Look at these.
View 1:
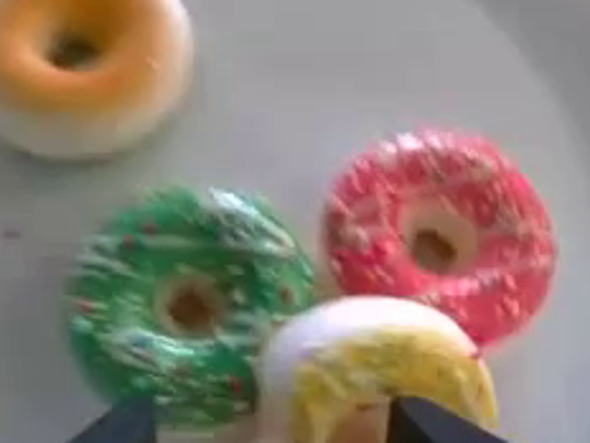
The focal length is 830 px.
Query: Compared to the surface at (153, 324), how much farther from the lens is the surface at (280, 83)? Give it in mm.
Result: about 48 mm
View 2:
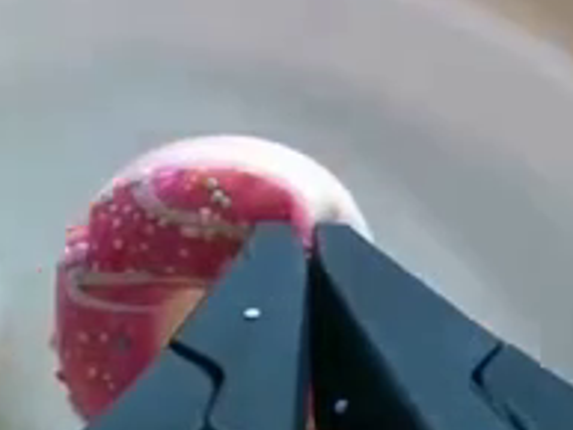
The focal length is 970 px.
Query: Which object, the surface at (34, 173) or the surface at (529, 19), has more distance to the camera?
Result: the surface at (529, 19)
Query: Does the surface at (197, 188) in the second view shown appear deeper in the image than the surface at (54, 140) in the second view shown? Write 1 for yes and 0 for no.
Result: 0
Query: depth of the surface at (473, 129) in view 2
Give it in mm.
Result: about 171 mm
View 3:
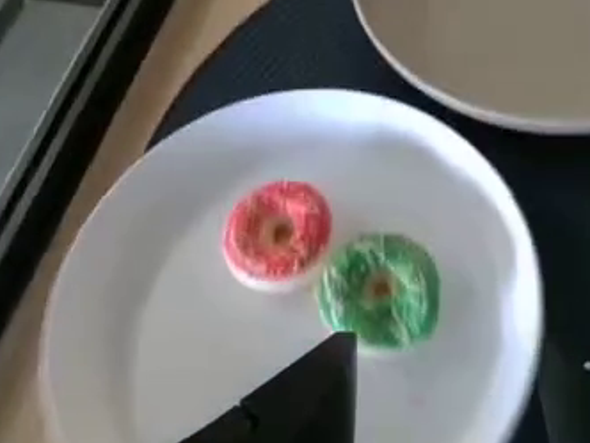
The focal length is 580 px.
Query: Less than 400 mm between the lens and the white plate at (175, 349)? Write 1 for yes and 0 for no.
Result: 1
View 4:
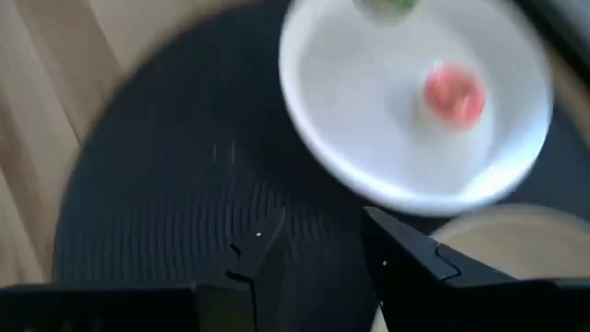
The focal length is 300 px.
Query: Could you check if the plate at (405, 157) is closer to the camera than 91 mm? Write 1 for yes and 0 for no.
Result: 0
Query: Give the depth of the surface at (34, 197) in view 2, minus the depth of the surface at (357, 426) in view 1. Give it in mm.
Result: 32 mm
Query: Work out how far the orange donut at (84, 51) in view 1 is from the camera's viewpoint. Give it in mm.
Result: about 184 mm
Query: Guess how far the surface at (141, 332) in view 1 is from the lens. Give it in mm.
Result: about 151 mm
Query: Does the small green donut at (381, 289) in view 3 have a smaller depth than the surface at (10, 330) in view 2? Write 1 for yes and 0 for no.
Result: 0
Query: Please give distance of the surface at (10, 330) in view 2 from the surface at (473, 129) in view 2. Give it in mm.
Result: about 87 mm
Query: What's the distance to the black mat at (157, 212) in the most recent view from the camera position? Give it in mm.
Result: about 182 mm
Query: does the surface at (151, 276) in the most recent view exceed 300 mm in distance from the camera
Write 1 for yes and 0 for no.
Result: 0
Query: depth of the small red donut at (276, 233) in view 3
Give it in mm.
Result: about 252 mm
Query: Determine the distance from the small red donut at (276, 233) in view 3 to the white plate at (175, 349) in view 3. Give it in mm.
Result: about 63 mm
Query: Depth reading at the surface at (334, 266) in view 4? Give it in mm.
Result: about 184 mm
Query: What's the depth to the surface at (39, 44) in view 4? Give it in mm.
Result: about 204 mm
